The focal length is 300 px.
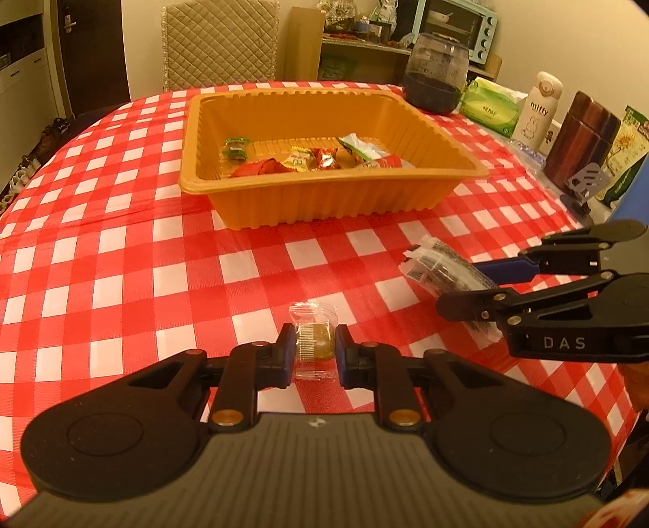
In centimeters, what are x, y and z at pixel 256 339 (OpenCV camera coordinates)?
(-3.9, 5.4, 18.9)

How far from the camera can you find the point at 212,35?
2.668ft

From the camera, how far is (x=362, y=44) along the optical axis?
85.9 centimetres

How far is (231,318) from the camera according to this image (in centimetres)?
19.6

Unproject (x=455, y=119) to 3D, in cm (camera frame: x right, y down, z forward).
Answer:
(28.5, -28.2, 52.9)

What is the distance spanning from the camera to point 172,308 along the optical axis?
0.19 m

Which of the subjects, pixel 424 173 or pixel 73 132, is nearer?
pixel 424 173

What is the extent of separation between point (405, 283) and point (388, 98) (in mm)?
273

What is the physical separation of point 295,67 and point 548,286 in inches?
46.82

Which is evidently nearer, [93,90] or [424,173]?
[424,173]

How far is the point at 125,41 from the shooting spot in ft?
2.74

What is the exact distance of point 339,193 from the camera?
0.772 feet

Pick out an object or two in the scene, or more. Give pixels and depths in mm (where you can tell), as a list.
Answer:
- small clear-wrapped candy (314, 339)
- red-checked worktop (121, 264): 210 mm

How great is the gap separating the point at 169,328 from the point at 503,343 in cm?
25.2

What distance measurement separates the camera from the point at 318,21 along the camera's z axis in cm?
76.9

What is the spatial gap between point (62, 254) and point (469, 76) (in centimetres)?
158.9

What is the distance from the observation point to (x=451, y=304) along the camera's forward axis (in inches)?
6.76

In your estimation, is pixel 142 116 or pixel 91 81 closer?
pixel 142 116
